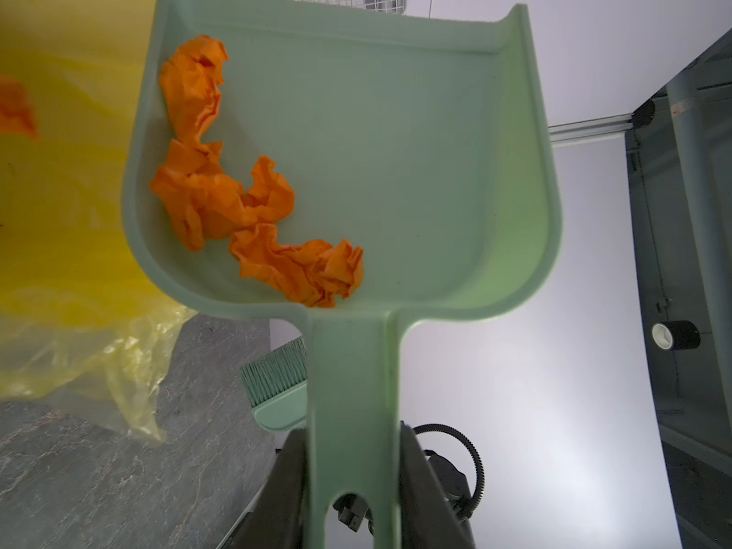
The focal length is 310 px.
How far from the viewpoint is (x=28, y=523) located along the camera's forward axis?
26.6 cm

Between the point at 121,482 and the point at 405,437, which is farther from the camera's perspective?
the point at 121,482

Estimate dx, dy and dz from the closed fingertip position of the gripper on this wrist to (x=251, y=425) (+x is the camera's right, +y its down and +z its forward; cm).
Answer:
(-25.0, 26.7, 58.7)

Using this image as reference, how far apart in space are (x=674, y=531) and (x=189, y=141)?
3.912 ft

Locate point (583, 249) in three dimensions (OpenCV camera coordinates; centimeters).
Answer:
(54.1, -6.1, 82.0)

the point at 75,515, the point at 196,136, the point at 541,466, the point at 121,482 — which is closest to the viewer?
the point at 196,136

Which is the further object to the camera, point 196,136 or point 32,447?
point 32,447

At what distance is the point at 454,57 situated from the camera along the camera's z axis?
142mm

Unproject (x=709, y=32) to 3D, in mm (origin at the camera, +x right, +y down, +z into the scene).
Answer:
(588, -391, 571)

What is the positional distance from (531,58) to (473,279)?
0.283ft

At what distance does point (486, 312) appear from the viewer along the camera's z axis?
0.094 meters

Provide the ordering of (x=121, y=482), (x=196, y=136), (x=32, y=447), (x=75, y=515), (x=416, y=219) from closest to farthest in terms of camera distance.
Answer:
(x=196, y=136) → (x=416, y=219) → (x=32, y=447) → (x=75, y=515) → (x=121, y=482)

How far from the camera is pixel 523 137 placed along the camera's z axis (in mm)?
126

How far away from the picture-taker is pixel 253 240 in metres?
0.113

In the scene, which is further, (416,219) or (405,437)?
(416,219)

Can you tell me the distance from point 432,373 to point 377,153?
792 millimetres

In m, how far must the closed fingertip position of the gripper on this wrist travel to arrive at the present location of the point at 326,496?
0.016

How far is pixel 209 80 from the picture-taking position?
0.113 metres

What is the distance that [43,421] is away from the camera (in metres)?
0.282

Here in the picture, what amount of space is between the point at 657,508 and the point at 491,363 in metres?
0.468

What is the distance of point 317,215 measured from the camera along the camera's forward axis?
0.417ft

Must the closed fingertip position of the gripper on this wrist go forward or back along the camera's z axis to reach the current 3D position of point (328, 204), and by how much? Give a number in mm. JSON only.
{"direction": "forward", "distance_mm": 34}

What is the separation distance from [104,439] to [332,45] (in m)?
0.452

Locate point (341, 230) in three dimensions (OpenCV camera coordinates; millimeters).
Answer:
(-10, -17, 127)

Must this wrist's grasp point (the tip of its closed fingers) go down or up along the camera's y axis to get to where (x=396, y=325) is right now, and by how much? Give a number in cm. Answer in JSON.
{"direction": "up", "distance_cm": 3.6}

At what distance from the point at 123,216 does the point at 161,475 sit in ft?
1.603

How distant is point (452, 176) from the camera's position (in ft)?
0.445
